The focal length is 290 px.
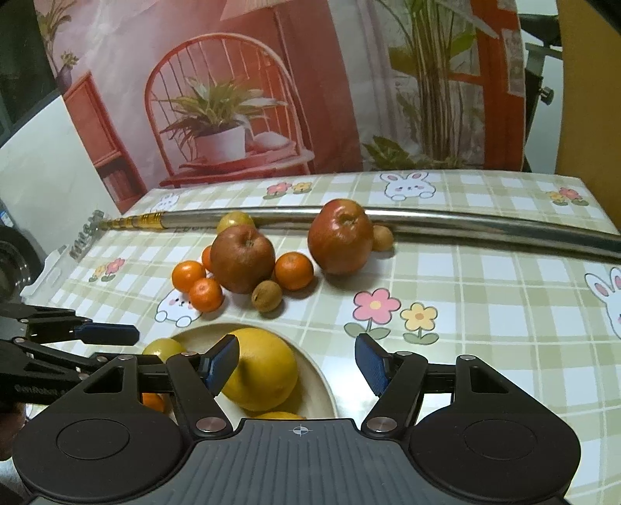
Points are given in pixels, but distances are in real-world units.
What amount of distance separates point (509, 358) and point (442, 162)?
1.786ft

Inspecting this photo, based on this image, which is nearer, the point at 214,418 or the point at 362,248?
the point at 214,418

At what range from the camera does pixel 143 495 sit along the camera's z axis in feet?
0.110

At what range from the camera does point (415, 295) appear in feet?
0.830

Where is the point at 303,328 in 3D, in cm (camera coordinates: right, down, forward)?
(0.4, 4.9, 25.9)

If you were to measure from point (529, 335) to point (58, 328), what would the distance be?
394 millimetres

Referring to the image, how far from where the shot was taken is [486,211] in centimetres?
31.1

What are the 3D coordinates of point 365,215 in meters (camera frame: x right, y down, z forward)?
(0.062, -0.054, 0.261)

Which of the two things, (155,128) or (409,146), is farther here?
(155,128)

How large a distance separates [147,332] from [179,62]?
2.069 feet

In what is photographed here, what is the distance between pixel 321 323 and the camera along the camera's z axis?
259 mm

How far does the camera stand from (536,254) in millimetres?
240

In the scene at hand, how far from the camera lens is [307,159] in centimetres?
67.8

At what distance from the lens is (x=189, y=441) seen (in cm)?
5.4

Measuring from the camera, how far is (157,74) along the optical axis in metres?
0.554

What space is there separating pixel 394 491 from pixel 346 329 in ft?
0.694

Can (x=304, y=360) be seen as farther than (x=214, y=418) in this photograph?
Yes

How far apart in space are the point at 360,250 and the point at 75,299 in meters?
0.487

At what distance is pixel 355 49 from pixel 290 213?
16.17 inches

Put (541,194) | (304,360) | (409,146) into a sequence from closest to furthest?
1. (304,360)
2. (541,194)
3. (409,146)

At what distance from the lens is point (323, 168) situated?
27.04 inches

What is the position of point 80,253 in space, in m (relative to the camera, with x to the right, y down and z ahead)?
(-0.553, -0.051, 0.588)

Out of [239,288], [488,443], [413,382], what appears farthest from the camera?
[239,288]
